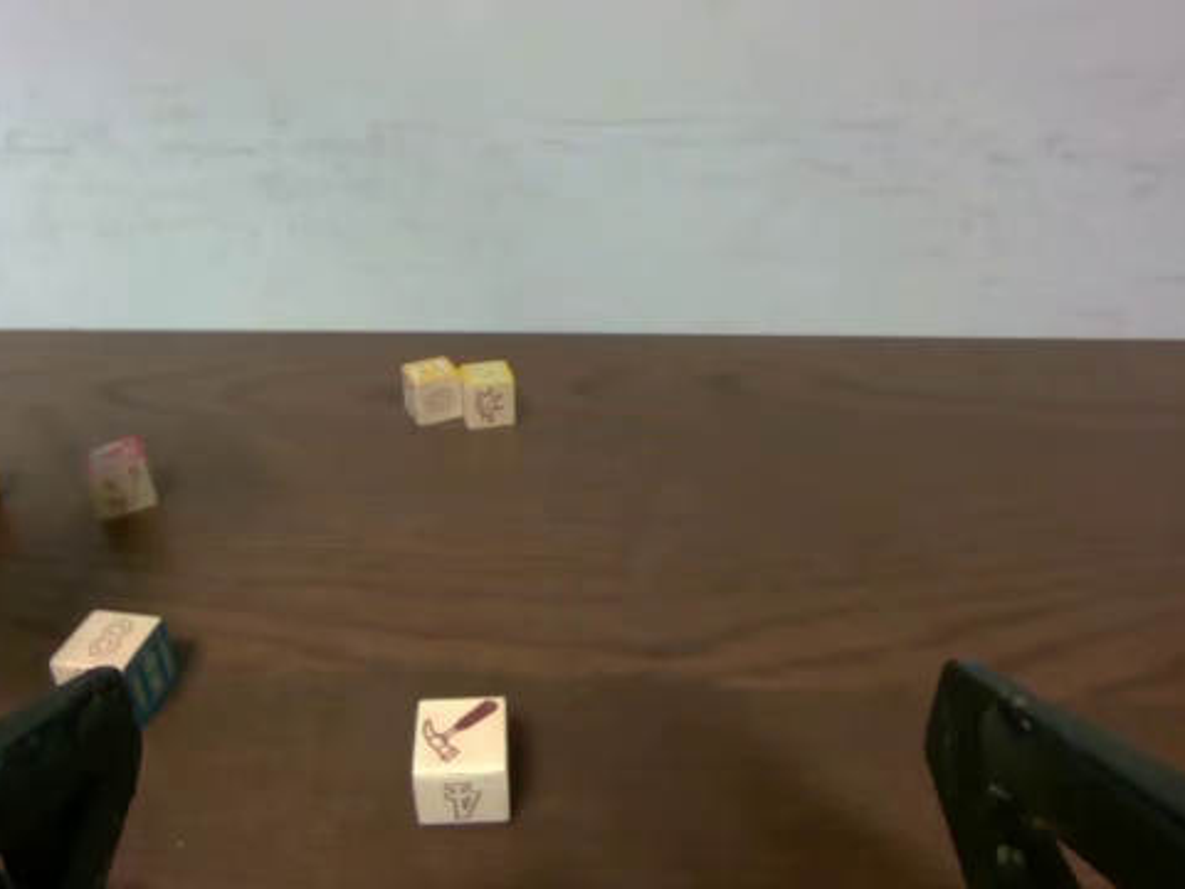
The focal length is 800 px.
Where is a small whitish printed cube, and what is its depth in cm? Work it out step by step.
Pixel: (119, 640)
Endpoints: (74, 634), (173, 681)
Apparent size = sqrt((173 - 74)^2 + (681 - 634)^2) = 110 px
Real size: about 4.0 cm
Depth = focal length * real size / apparent size = 800 * 4.0 / 110 = 29.1 cm
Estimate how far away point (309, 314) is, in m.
0.614
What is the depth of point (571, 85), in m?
0.517
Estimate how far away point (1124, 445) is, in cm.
44.8
